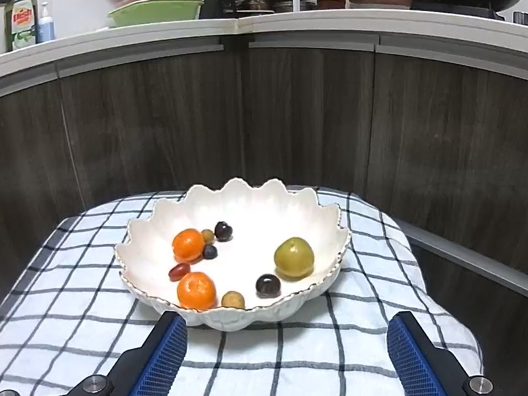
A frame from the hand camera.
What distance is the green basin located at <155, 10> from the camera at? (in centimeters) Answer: Close to 79.8 cm.
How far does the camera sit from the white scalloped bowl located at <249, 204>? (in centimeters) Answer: Looks like 51.1 cm.
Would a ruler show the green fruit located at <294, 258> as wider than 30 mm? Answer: yep
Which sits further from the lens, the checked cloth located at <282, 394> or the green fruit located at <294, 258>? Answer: The green fruit, it's more distant.
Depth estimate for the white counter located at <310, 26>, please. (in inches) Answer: The camera is 22.5 in from the white counter located at <310, 26>.
